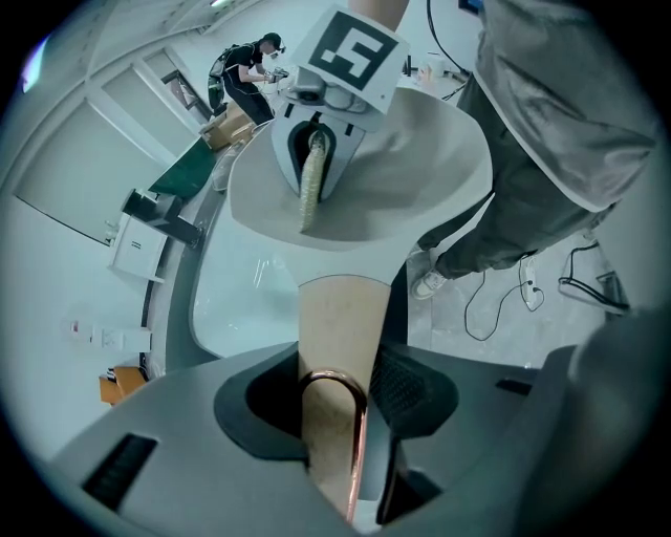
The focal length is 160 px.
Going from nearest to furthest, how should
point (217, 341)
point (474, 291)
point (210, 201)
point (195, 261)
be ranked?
point (217, 341), point (195, 261), point (210, 201), point (474, 291)

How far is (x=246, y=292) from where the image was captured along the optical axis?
0.888ft

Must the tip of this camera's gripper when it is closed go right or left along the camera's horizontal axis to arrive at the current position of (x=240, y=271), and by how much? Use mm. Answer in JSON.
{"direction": "left", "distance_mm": 192}

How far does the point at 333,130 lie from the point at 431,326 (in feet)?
3.190

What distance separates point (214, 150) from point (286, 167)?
3.796m

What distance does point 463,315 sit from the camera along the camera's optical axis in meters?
0.749

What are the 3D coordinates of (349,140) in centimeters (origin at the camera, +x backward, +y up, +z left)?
(-13.9, 13.1, -1.6)

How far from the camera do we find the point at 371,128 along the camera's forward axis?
0.128 metres

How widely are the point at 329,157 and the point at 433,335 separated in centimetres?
96.7

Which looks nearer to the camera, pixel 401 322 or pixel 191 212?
pixel 401 322

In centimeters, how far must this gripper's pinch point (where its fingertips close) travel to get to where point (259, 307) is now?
20.2

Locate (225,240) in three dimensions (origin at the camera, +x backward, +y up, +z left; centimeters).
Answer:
(-30.5, 5.5, 23.7)

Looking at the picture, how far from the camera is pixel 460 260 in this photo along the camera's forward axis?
20.80 inches

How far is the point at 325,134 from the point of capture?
0.144 meters

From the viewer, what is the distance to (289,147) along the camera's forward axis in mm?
149

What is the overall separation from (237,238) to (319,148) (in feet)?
0.837

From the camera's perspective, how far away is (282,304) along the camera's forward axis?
0.247 metres

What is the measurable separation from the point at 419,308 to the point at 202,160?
347.7 centimetres

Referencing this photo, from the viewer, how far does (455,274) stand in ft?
2.007

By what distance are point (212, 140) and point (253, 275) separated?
3.589 meters

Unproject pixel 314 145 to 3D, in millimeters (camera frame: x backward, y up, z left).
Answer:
(-145, 130, 22)

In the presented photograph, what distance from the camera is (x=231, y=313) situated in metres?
0.259

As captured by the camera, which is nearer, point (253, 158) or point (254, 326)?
point (253, 158)

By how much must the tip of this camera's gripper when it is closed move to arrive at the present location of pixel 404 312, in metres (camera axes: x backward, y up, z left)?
(-0.067, -0.002, -0.076)

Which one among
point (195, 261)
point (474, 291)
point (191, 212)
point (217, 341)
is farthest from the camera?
point (191, 212)

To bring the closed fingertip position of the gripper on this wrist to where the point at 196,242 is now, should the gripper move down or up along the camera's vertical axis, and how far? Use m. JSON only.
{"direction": "up", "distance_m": 0.106}

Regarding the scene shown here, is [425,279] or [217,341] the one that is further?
[425,279]
